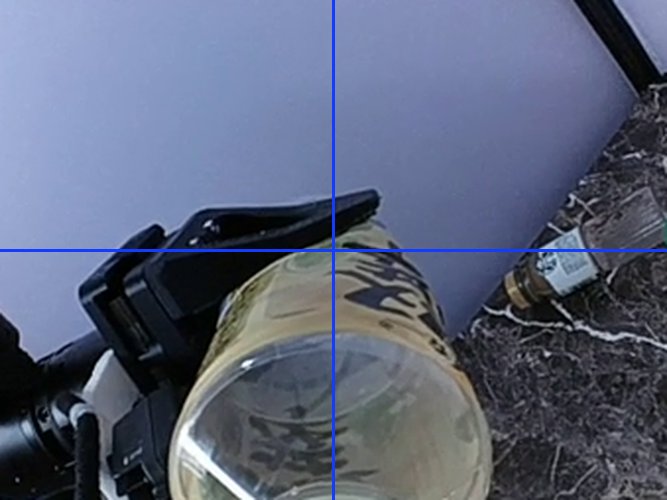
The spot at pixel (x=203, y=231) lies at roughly 23.3 centimeters from the camera.
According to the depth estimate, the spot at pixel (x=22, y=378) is 25.0 centimeters from the camera.
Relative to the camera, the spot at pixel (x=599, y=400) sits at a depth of 53.3 centimeters.
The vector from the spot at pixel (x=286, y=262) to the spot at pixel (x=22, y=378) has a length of 13.8 centimeters.
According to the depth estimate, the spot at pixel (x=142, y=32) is 59.1 centimeters from the camera.
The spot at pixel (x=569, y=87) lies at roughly 76.3 centimeters from the camera.
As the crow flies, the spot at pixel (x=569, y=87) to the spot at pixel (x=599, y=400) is 40.1 centimeters.
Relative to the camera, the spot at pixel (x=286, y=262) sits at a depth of 18.6 centimeters.
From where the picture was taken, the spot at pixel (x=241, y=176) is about 65.6 centimeters away.
